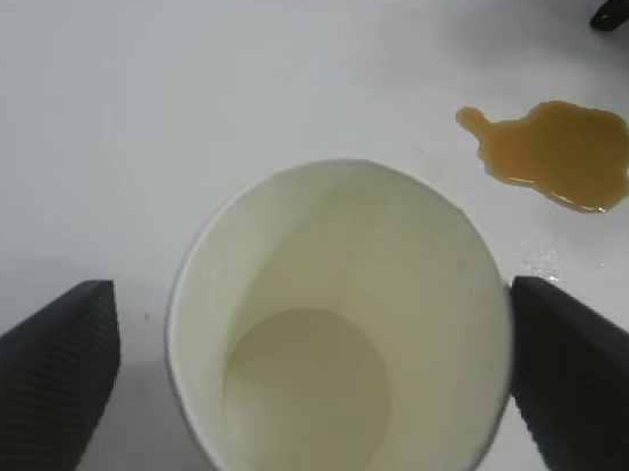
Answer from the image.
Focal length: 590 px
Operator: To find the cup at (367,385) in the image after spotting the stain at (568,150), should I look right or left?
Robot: left
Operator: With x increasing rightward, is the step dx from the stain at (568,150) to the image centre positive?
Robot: no
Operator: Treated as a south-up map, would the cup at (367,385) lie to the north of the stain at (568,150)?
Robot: yes
